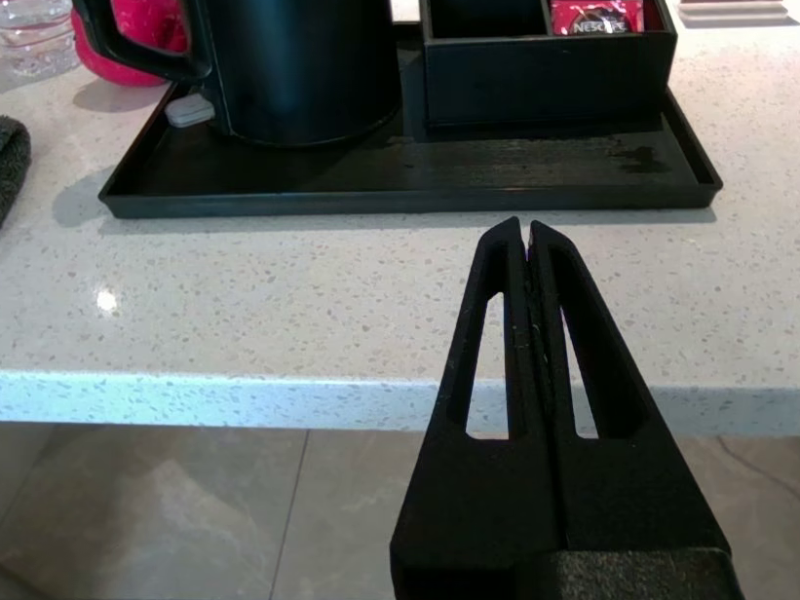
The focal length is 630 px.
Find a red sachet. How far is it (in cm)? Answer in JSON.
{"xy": [584, 16], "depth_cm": 45.0}
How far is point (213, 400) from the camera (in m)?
0.295
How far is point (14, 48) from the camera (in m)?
0.485
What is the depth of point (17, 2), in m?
0.461
